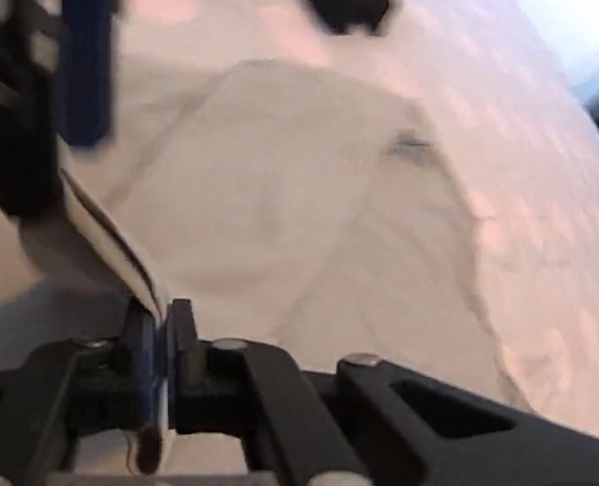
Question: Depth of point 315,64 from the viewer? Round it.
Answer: 50 cm

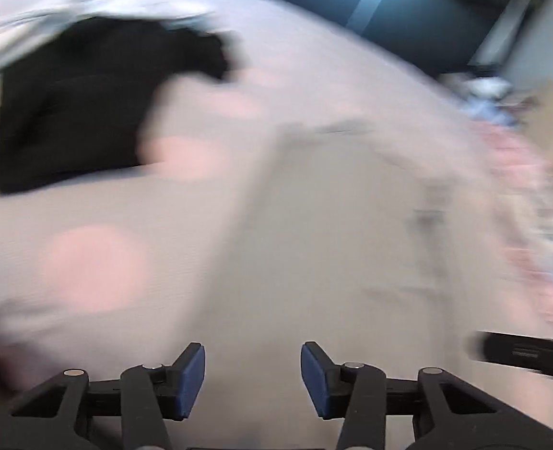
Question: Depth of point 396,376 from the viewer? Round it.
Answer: 26 cm

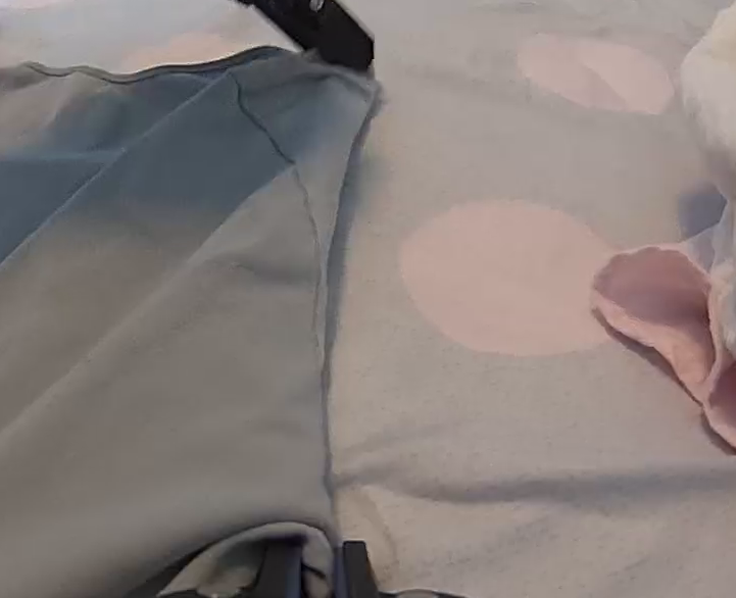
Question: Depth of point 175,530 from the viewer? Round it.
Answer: 14 cm

